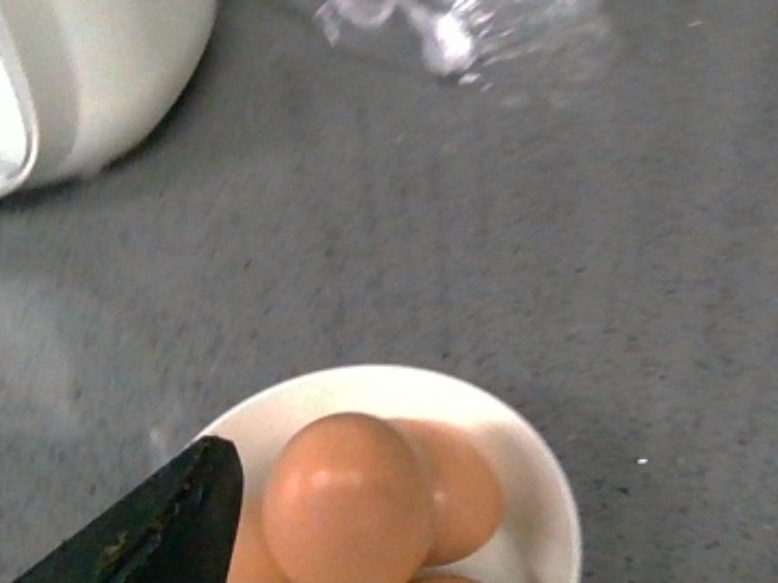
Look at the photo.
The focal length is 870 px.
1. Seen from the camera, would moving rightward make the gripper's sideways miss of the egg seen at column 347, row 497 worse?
yes
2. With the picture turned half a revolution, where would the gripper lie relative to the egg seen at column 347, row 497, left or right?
left
